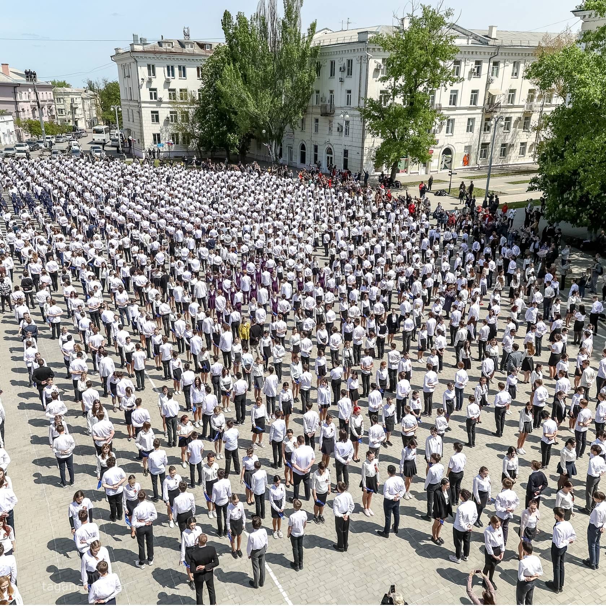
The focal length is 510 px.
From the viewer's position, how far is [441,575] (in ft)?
28.5

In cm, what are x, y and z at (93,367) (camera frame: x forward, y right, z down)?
(1555, -635, 195)

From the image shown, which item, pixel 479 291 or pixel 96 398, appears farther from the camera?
pixel 479 291

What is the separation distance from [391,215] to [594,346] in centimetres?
1265

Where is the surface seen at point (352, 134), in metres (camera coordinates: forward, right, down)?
(46.25, 4.49, -15.15)

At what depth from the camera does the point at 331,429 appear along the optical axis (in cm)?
1066

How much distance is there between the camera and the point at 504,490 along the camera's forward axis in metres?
8.77

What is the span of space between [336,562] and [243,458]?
2988mm

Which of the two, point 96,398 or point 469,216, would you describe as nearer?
point 96,398

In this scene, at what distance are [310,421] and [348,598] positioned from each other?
3568 mm

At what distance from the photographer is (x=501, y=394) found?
39.0ft

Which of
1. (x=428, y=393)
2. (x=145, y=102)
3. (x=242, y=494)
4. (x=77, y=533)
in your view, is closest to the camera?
(x=77, y=533)

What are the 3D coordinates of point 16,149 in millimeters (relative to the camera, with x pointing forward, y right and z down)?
(66375, -37096, -19785)

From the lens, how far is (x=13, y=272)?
22797 millimetres

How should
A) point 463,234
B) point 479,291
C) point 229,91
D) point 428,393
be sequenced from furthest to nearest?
point 229,91, point 463,234, point 479,291, point 428,393

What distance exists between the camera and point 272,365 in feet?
49.5

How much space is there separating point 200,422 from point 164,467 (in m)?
2.98

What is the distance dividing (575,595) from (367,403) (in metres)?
6.51

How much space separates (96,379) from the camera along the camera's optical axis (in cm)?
1494

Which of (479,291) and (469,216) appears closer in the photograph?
(479,291)

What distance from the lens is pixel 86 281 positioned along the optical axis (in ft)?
62.3

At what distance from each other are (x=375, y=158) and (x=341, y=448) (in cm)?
3810

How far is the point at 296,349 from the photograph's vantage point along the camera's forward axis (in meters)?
15.2
